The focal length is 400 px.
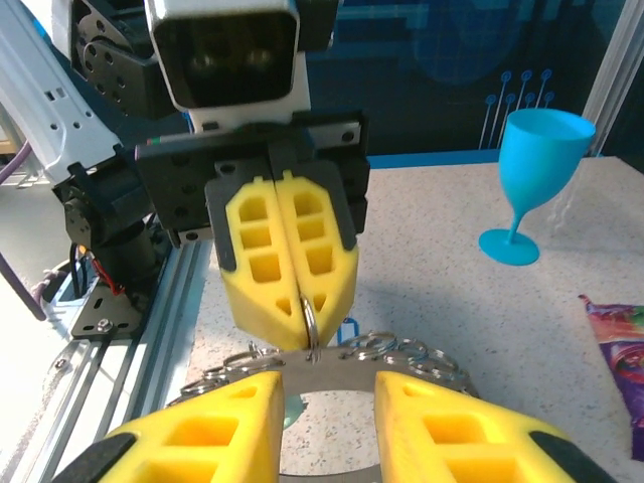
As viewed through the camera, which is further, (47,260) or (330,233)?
(47,260)

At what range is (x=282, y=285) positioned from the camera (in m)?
0.135

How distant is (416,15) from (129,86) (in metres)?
0.533

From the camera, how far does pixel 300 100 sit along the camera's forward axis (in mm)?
174

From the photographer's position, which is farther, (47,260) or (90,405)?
(47,260)

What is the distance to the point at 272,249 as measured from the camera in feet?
0.460

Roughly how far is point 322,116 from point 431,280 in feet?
1.077

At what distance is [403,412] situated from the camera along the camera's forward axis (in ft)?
0.229

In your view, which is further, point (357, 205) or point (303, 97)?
point (357, 205)

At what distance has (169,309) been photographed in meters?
0.438

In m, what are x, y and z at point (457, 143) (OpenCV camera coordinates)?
(0.258, -0.197, 0.756)

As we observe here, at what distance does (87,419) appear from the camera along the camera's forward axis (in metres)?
0.333

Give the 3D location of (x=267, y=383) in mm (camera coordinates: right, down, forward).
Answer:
(-12, 29, 82)

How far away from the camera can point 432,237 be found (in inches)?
20.82

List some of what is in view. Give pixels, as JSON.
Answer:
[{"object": "keyring", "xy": [332, 380]}]

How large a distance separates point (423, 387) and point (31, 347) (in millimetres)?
450

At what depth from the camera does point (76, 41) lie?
24.6cm

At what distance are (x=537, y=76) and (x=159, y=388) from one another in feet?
2.490
